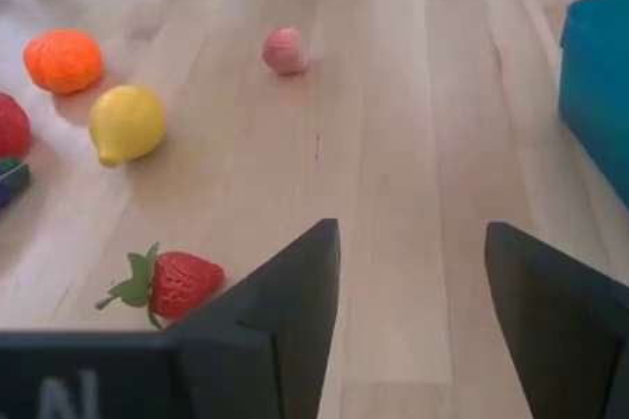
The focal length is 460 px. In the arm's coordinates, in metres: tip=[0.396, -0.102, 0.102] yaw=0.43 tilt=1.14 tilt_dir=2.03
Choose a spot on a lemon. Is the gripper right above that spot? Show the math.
Lemon: pixel (126, 118)
Spot straight below the gripper: (412, 408)
Gap right in the picture: about -0.164 m
Gap up in the picture: about 0.156 m
Picture right, in the arm's axes = (cos(yaw), sin(yaw)) = (cos(0.43), sin(0.43)) = (0.909, 0.417)
Picture up, in the arm's axes = (-sin(yaw), cos(yaw)) = (-0.417, 0.909)
Move = gap right * picture right + gap up * picture up = -0.164 * (0.909, 0.417) + 0.156 * (-0.417, 0.909) = (-0.214, 0.073) m
Goal = tip + move = (0.396, -0.102) + (-0.214, 0.073) = (0.182, -0.029) m
Length of the move = sqrt((-0.214)^2 + 0.073^2) = 0.226 m
Lined up (within 0.02 m)? 0.226 >= 0.02, so no
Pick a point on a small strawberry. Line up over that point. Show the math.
Small strawberry: pixel (174, 283)
Spot straight below the gripper: (412, 408)
Gap right in the picture: about -0.107 m
Gap up in the picture: about 0.049 m
Picture right, in the arm's axes = (cos(yaw), sin(yaw)) = (cos(0.43), sin(0.43)) = (0.909, 0.417)
Picture up, in the arm's axes = (-sin(yaw), cos(yaw)) = (-0.417, 0.909)
Move = gap right * picture right + gap up * picture up = -0.107 * (0.909, 0.417) + 0.049 * (-0.417, 0.909) = (-0.118, 0.000) m
Goal = tip + move = (0.396, -0.102) + (-0.118, 0.000) = (0.278, -0.102) m
Length of the move = sqrt((-0.118)^2 + 0.000^2) = 0.118 m
Lined up before the move (within 0.02 m)? 0.118 >= 0.02, so no
